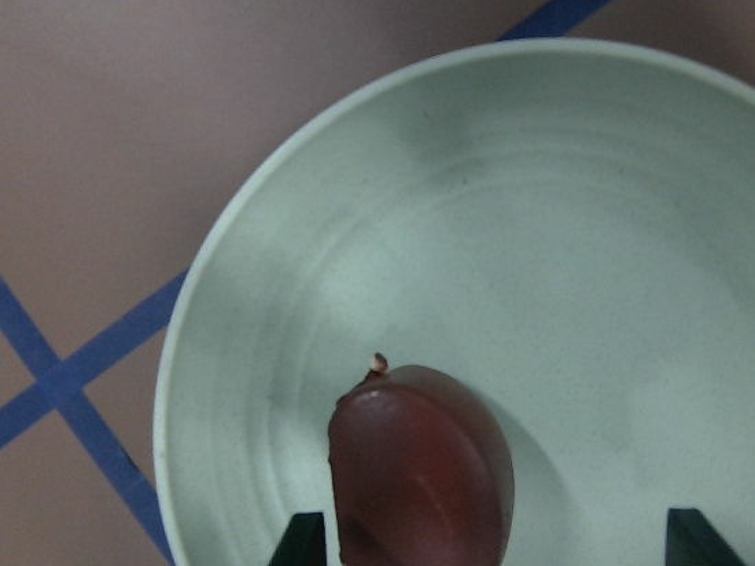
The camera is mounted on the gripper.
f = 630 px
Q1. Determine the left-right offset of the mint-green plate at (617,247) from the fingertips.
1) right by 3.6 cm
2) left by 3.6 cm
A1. 1

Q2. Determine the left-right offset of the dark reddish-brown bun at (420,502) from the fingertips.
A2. left by 1.7 cm

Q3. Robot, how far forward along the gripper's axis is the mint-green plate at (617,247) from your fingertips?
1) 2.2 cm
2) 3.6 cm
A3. 1

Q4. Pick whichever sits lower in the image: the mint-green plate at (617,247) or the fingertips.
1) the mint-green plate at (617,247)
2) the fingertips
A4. 2

